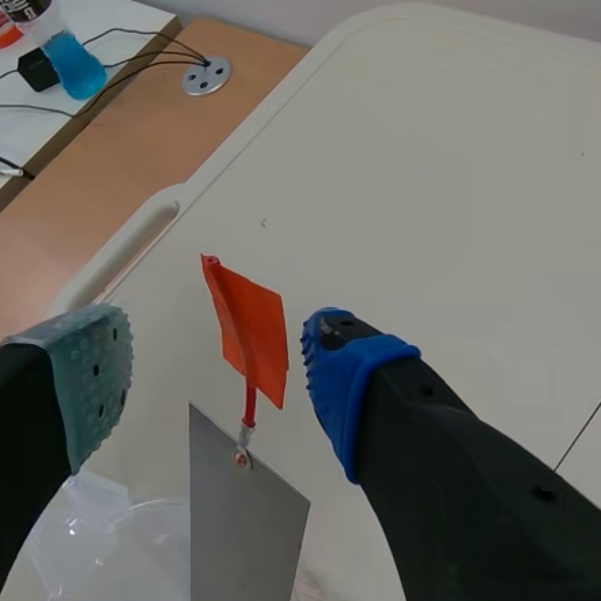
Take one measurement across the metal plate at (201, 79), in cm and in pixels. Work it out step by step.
True size ≈ 7.5 cm
Edge pixels: (184, 88), (230, 65)
Apparent size = √((230 − 184)² + (88 − 65)²) = 51 px
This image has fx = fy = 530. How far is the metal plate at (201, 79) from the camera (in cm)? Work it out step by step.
Depth = focal length × true size ÷ apparent size = 530 × 7.5 ÷ 51 = 77.9 cm
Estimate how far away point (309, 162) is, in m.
0.35
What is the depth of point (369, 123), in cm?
35.5
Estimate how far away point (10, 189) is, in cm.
78.4
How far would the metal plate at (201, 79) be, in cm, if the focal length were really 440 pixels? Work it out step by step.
Depth = focal length × true size ÷ apparent size = 440 × 7.5 ÷ 51 = 64.7 cm
